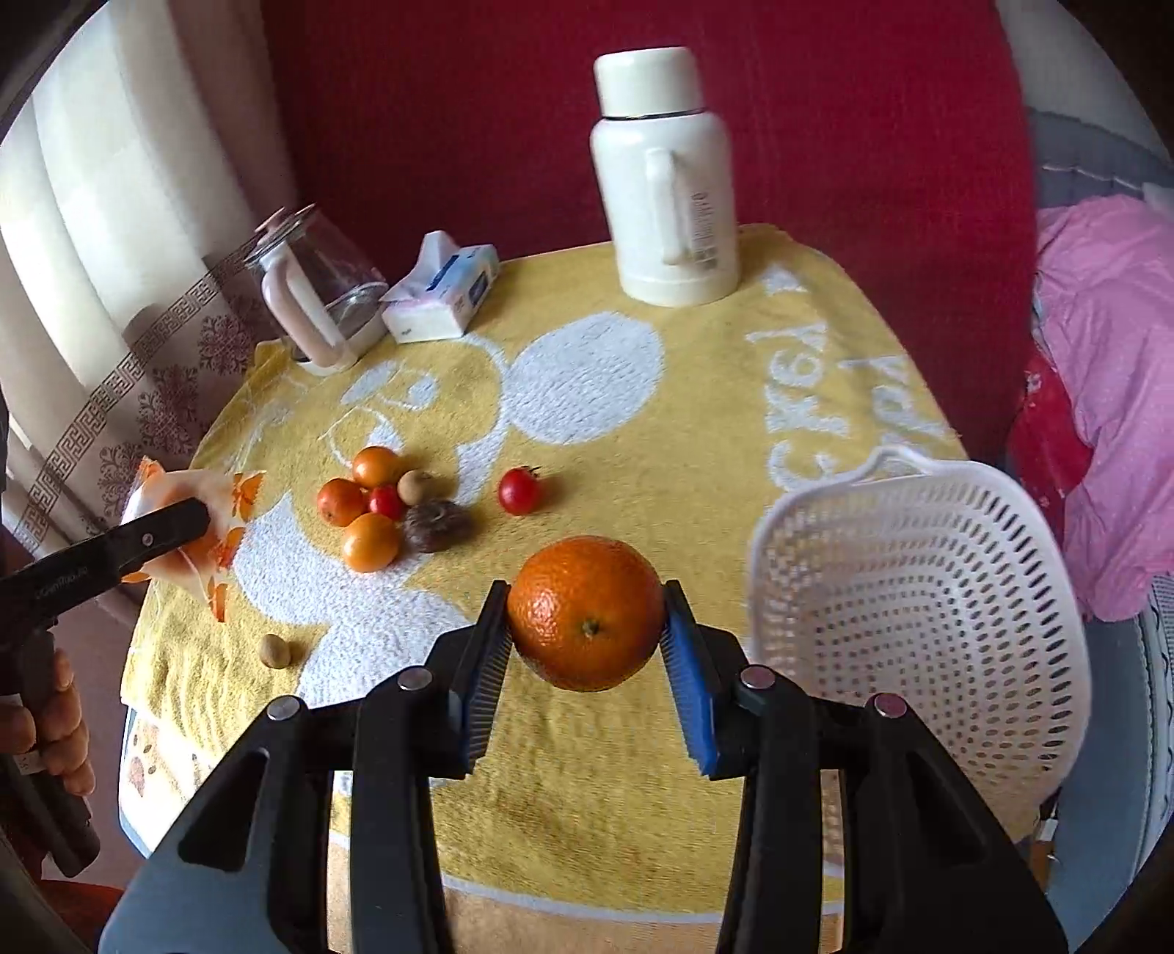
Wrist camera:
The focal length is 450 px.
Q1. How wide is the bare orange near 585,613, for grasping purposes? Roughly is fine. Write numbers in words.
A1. thirty-eight millimetres

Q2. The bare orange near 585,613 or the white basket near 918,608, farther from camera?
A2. the white basket

